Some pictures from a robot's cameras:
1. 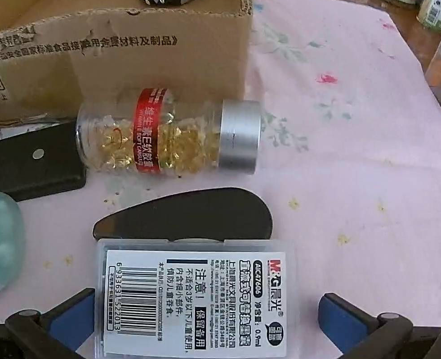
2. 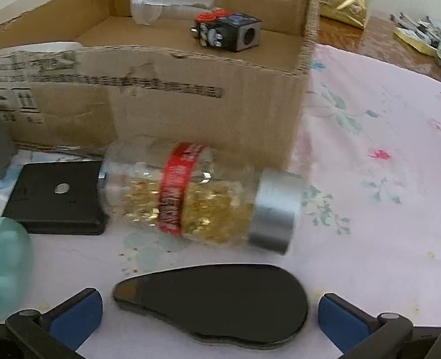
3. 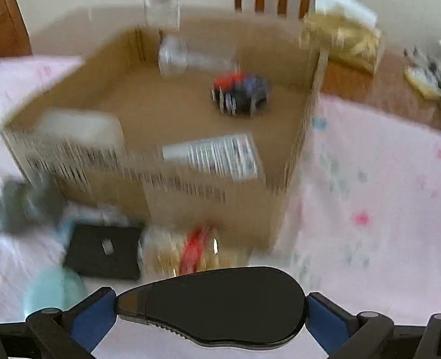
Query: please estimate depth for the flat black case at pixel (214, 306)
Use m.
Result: 0.124 metres
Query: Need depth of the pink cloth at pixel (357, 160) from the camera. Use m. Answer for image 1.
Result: 0.201 metres
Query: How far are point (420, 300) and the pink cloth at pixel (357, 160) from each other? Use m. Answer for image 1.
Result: 0.094 metres
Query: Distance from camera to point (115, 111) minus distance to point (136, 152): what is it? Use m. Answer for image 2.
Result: 0.024 metres
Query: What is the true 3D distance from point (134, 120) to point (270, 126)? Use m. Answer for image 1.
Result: 0.093 metres
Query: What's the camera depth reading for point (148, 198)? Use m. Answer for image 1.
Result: 0.178 metres
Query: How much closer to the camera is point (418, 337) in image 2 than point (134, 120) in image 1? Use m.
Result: 0.081 metres
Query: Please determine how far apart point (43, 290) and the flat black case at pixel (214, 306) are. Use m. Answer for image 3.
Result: 0.154 metres
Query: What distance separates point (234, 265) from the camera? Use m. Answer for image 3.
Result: 0.204 metres
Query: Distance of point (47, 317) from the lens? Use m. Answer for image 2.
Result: 0.087 metres
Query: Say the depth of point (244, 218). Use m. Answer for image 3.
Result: 0.218 metres
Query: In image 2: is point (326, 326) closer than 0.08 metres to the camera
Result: no
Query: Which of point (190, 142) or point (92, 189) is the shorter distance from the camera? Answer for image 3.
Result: point (92, 189)
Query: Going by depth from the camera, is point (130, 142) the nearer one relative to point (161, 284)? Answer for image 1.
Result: no
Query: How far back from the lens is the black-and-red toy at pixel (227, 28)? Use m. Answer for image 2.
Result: 0.283 metres
